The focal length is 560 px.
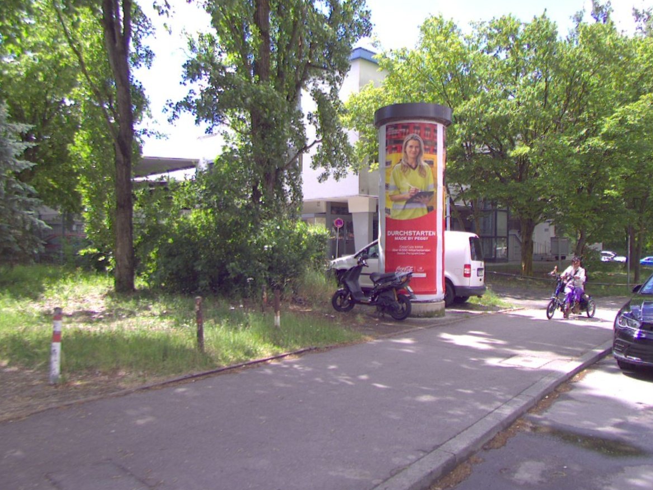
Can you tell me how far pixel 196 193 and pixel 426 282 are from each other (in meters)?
6.14

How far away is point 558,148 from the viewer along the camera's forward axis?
16.9 meters

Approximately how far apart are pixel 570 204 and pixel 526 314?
953 centimetres

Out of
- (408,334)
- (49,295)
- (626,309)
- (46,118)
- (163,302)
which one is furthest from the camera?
(46,118)

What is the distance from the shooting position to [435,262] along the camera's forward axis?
444 inches

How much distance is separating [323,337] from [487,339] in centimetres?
256

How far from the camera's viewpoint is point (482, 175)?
927 inches

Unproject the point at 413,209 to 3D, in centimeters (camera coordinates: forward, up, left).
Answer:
(1114, 68, -175)

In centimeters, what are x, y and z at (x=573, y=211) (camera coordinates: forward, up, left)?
(2003, 114, -885)

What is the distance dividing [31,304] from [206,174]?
4.54 m

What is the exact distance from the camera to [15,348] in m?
6.39

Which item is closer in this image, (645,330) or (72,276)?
(645,330)

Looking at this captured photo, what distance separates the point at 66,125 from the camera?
20.6 m

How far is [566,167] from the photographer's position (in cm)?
1830

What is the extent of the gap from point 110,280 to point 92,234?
1279mm

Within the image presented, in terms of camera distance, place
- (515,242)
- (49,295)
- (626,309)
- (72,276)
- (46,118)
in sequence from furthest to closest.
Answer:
(515,242) > (46,118) > (72,276) > (49,295) > (626,309)

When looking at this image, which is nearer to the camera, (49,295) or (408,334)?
(408,334)

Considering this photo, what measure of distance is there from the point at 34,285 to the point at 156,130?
472 cm

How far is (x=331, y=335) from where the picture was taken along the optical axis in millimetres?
7926

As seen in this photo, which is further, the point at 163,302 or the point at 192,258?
the point at 192,258

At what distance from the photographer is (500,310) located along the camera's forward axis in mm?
11975

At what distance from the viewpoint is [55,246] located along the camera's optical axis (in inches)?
851

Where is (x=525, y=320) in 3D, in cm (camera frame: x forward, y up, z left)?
(1076, -140, -384)
